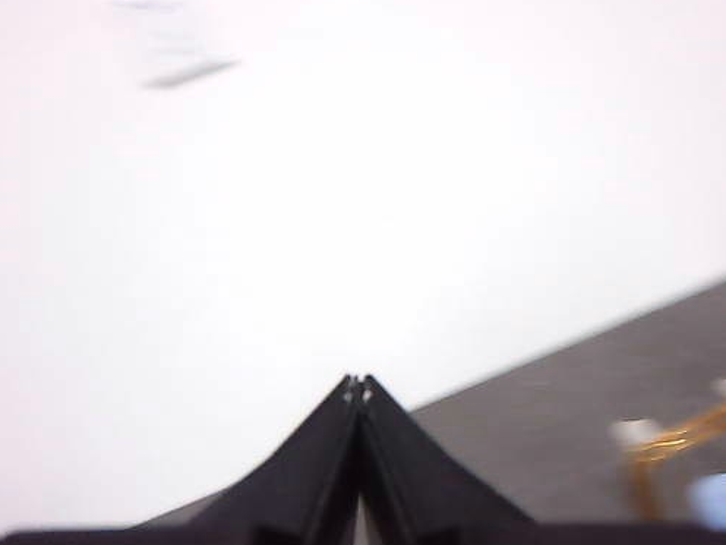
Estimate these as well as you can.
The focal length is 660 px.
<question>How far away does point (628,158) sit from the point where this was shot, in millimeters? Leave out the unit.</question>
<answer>826</answer>
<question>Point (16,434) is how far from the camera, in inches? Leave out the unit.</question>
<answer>30.1</answer>
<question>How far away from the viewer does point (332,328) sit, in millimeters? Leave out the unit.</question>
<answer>807</answer>
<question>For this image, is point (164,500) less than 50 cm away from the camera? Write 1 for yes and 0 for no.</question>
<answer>0</answer>
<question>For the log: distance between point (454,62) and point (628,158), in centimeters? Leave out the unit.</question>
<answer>25.5</answer>
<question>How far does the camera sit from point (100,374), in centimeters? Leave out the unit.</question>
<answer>76.6</answer>
